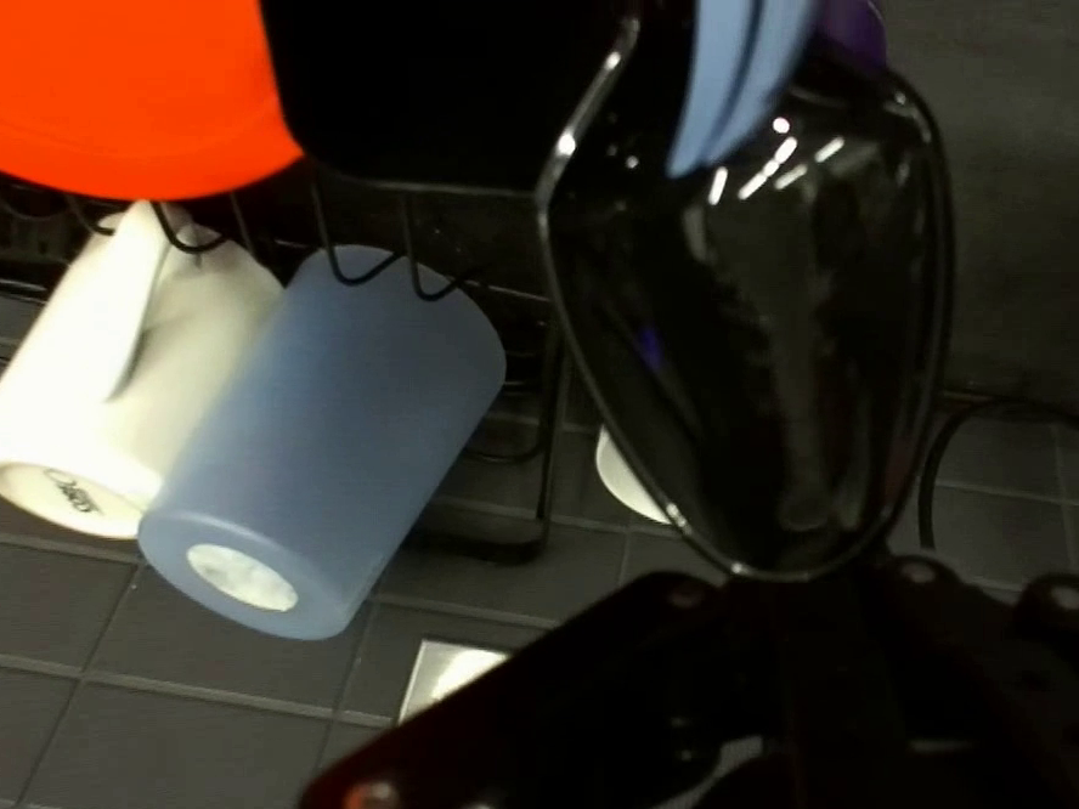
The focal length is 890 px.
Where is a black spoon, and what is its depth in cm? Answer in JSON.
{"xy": [750, 366], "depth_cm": 11.5}
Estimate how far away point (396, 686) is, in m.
0.34
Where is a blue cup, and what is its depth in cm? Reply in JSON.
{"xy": [326, 437], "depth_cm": 28.7}
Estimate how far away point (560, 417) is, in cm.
37.8
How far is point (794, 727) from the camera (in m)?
0.09
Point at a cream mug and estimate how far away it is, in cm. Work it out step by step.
Position in the image: (106, 375)
Endpoints: (30, 514), (194, 254)
Apparent size = sqrt((194 - 30)**2 + (514 - 254)**2) = 307 px
True size ~ 10.6 cm
Depth = focal length * true size / apparent size = 890 * 10.6 / 307 = 30.7 cm
